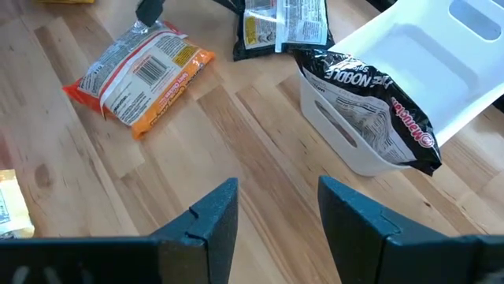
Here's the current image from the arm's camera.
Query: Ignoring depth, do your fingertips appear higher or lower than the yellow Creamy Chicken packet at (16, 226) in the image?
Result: The fingertips are higher in the image.
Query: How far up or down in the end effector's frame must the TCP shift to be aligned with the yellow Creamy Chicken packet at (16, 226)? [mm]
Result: The gripper should go 115 millimetres down.
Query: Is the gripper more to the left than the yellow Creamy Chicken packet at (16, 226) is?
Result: Nope
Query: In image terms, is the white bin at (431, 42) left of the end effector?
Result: Nope
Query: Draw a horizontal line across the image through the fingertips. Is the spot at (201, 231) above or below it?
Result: In the image, the spot at (201, 231) is below the fingertips.
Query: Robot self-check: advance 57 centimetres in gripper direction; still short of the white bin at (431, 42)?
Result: Nope
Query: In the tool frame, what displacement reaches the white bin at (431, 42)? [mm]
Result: Move 205 millimetres right, 62 millimetres up and 243 millimetres forward.
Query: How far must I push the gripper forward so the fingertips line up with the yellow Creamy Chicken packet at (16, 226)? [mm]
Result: Around 116 millimetres forward.
